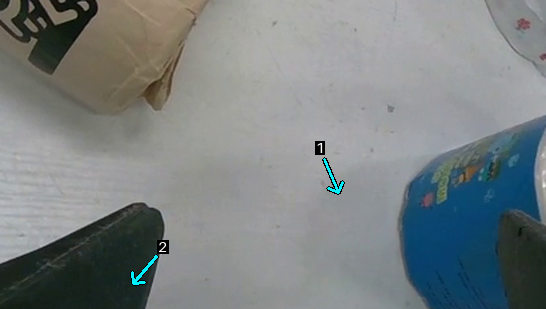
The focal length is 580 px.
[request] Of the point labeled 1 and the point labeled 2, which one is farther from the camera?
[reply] Looks like the point labeled 1.
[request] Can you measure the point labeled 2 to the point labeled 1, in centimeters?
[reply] Best guess: 19.0 centimetres.
